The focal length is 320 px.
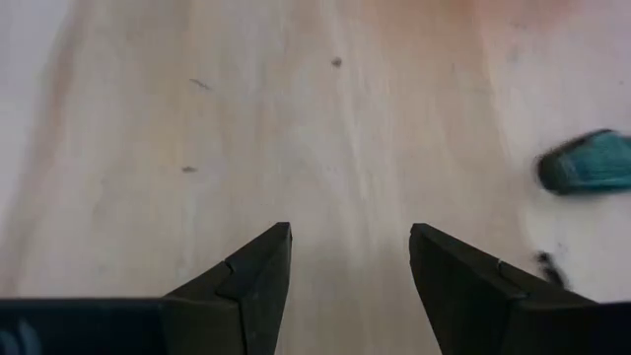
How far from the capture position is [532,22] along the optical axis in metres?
0.16

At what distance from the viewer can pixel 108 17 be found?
5.82 inches

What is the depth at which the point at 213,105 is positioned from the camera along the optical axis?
13.5 centimetres

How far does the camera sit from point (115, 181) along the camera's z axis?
12.2 centimetres

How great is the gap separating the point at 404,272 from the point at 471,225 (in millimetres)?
33

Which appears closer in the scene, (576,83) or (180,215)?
(180,215)

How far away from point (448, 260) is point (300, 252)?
0.177ft

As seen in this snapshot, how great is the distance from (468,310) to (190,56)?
0.14m

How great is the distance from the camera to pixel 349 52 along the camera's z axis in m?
0.15

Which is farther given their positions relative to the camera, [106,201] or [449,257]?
[106,201]

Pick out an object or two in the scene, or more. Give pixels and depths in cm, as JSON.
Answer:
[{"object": "teal bottle", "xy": [587, 162], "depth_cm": 11.8}]

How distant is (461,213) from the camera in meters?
0.12

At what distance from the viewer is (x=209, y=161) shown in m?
0.13

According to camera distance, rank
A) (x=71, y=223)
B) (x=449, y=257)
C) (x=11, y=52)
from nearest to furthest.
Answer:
(x=449, y=257)
(x=71, y=223)
(x=11, y=52)

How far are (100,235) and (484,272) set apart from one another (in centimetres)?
12.5

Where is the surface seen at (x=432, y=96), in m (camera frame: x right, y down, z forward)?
(0.050, -0.037, 0.141)

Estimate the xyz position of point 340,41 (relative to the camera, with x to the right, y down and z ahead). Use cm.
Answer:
(1.0, -6.4, 14.8)

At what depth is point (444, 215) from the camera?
12.3 cm
